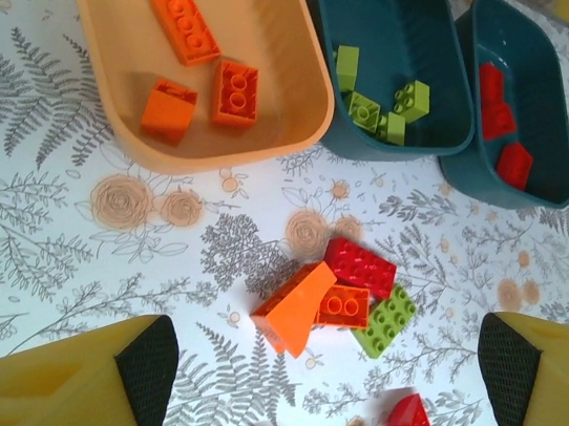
you're the gripper. is the orange tub located at (265, 16) less than 20 cm from your fingertips? Answer: No.
how far is the hand from the teal tub located at (390, 16) at the finger tips
Roughly is fine. Answer: roughly 45 cm
